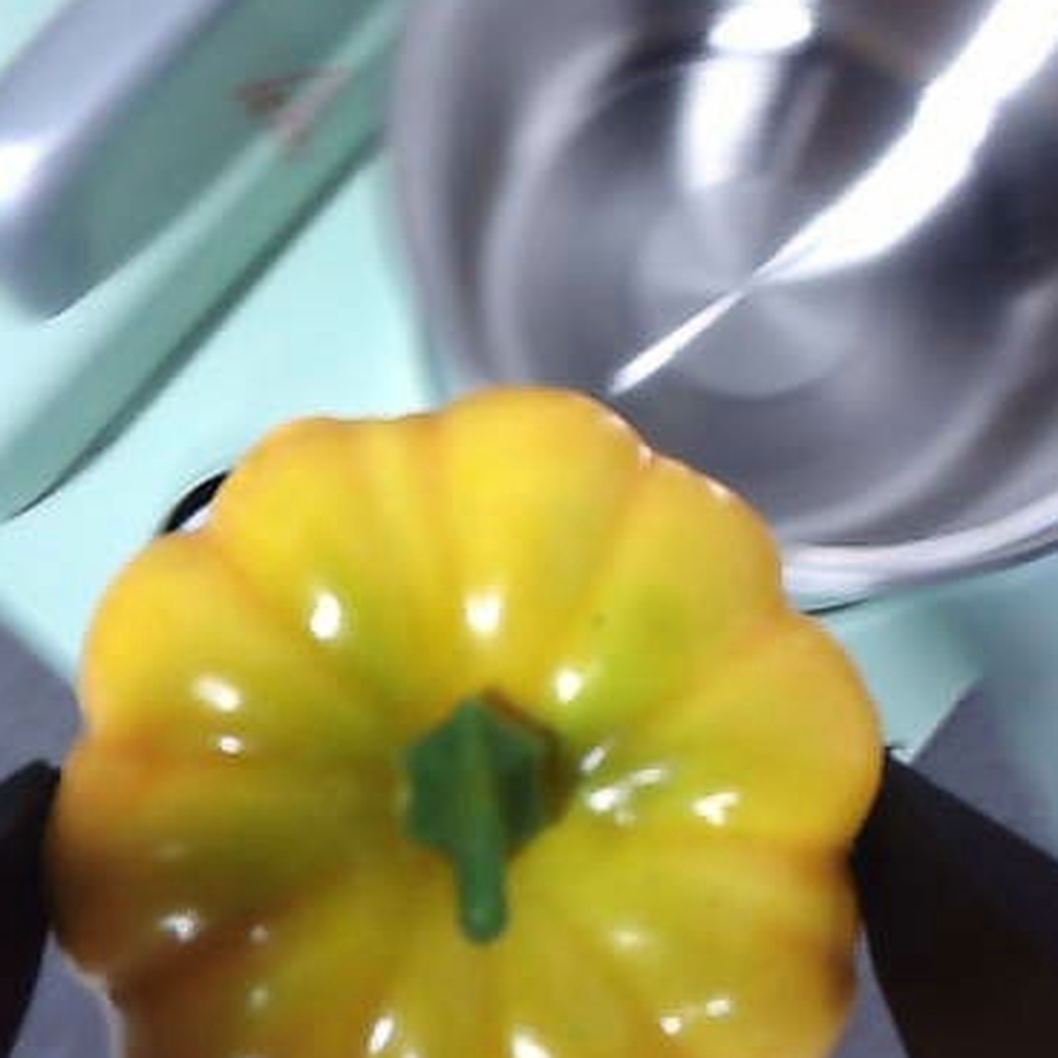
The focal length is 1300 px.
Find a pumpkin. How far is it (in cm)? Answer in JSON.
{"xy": [471, 779], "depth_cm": 9.1}
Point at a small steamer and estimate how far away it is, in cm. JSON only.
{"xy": [866, 148], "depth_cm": 28.3}
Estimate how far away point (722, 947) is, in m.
0.096
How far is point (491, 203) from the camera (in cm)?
25.8
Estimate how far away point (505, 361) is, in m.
0.235
